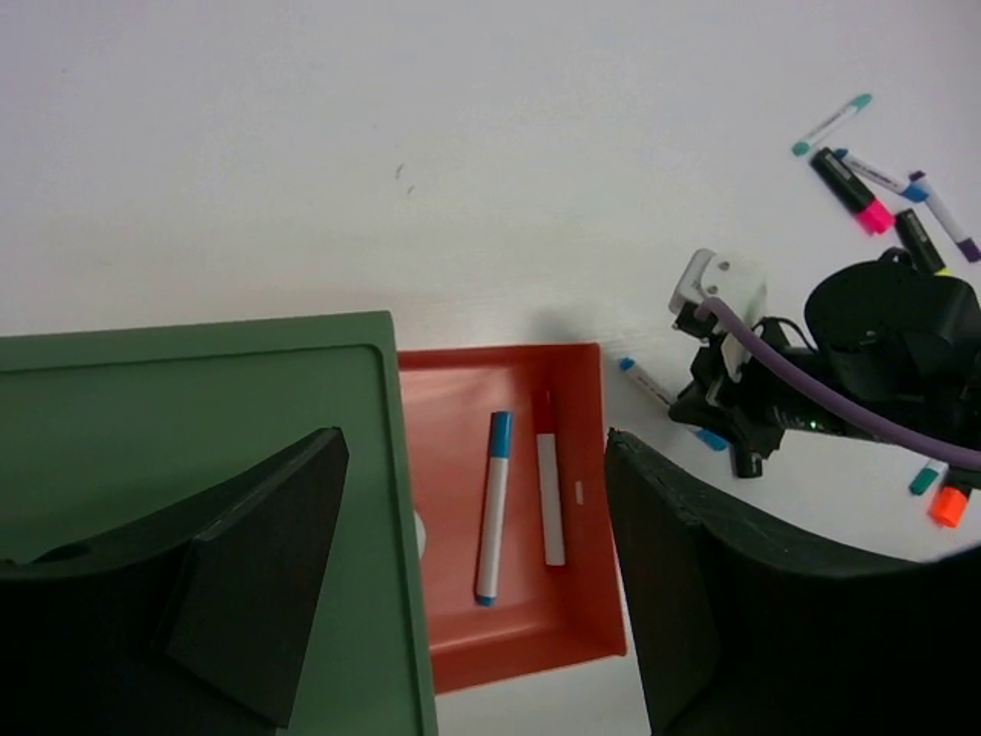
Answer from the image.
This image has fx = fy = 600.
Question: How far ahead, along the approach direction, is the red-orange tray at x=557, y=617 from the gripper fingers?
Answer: 0.045 m along the approach axis.

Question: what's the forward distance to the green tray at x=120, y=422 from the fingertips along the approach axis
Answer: 0.035 m in the pointing direction.

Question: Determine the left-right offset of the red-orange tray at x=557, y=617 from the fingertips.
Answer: It comes to 0.047 m right.

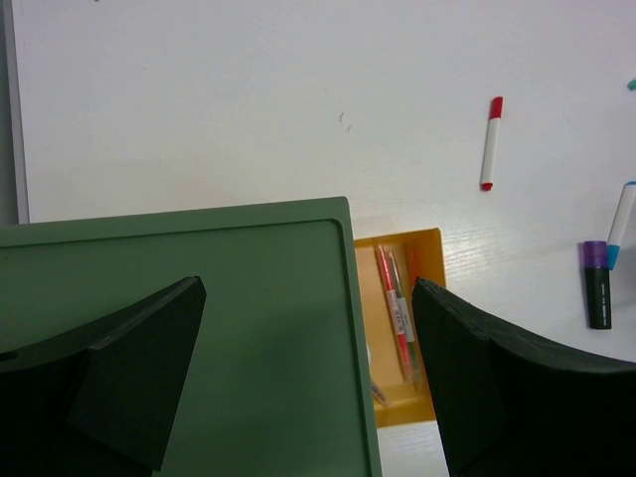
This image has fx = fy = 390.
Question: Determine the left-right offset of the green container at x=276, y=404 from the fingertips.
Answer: It comes to 0.017 m left.

